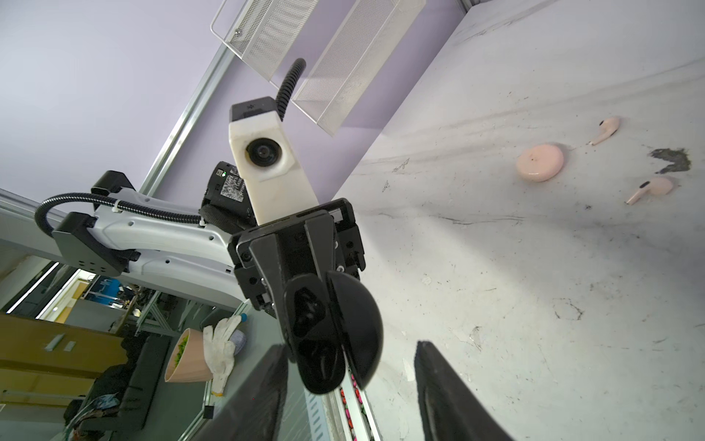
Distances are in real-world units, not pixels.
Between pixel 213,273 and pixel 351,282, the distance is 37.5 centimetres.
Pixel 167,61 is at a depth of 51.8 centimetres.
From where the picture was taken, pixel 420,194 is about 47.1 centimetres away.
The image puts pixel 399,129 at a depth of 63.0 centimetres.
